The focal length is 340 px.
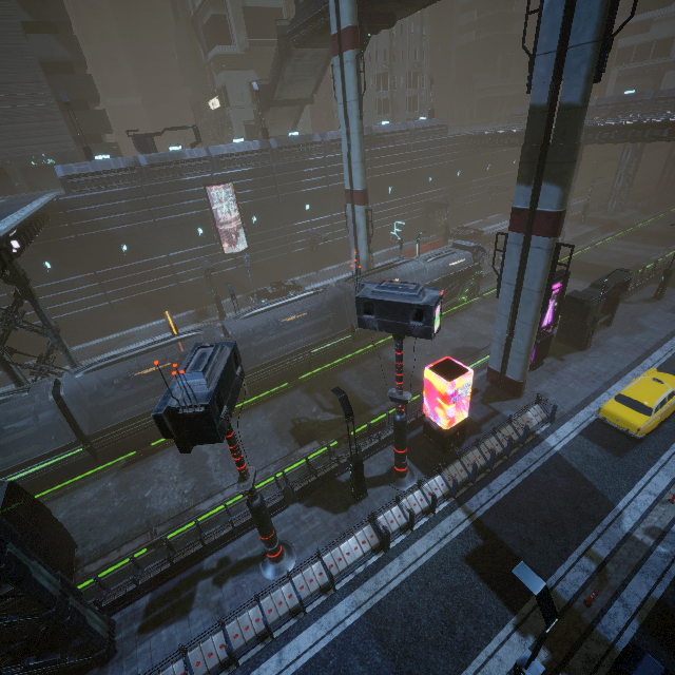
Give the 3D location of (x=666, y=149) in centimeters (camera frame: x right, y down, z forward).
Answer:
(7307, -4187, 7506)

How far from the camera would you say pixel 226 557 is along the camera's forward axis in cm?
1350

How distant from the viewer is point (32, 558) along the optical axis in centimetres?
913

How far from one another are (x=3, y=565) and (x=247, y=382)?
13443 millimetres

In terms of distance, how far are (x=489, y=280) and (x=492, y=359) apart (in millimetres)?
17833

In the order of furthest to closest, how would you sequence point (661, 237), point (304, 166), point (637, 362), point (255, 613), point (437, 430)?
1. point (661, 237)
2. point (304, 166)
3. point (637, 362)
4. point (437, 430)
5. point (255, 613)

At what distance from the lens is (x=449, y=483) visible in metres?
14.7

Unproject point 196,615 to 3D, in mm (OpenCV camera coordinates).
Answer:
(-4977, 9823, 11930)

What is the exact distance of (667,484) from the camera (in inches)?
556

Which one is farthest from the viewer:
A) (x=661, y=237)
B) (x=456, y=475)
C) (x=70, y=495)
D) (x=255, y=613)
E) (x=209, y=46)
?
(x=209, y=46)

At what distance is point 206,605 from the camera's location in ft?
39.8

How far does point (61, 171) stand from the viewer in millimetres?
26125

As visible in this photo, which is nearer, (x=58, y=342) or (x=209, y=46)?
(x=58, y=342)

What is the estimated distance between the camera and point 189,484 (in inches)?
706

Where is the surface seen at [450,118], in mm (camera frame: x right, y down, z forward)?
(23957, -46242, 71312)

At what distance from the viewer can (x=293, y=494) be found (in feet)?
48.8

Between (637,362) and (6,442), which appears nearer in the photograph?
(6,442)

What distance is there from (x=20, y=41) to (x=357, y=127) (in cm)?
3149

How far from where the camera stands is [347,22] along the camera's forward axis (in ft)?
65.3

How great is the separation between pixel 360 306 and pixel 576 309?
17.2m

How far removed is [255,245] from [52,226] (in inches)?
651

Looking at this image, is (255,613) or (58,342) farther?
(58,342)

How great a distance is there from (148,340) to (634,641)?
33.9 metres
